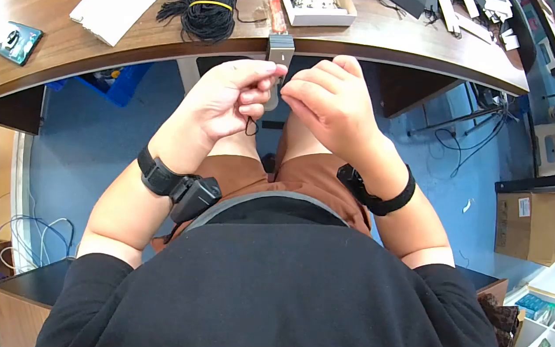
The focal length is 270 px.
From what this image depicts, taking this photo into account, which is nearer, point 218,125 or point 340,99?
point 340,99

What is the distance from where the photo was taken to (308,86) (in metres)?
0.26

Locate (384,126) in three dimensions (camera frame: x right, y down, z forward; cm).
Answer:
(53.4, -22.9, 125.4)

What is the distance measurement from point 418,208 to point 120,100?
3.655ft

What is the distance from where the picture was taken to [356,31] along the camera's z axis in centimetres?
36.8

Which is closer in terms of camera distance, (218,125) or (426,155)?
(218,125)

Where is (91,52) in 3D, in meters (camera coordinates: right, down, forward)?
(-0.268, -0.188, 0.305)

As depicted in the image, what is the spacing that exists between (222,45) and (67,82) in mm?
999

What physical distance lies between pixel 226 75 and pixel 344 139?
13.9 cm

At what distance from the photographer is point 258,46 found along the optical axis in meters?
0.39

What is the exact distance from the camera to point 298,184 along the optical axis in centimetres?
51.2

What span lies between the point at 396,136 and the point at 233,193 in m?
1.05

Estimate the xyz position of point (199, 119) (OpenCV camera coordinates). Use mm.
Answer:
(-81, -57, 272)

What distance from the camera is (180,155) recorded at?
285 mm

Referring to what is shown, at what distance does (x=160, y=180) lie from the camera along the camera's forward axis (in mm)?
285

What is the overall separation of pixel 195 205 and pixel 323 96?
18.3 cm

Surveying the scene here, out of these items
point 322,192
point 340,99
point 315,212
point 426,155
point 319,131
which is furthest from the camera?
point 426,155

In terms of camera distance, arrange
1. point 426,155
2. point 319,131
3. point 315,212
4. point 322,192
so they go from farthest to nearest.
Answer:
1. point 426,155
2. point 322,192
3. point 315,212
4. point 319,131

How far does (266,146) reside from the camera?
1.08 meters

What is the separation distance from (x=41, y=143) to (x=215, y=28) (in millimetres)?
1233

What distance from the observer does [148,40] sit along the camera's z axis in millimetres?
322

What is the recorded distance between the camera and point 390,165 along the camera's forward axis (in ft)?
0.98

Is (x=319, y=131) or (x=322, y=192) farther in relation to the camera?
(x=322, y=192)
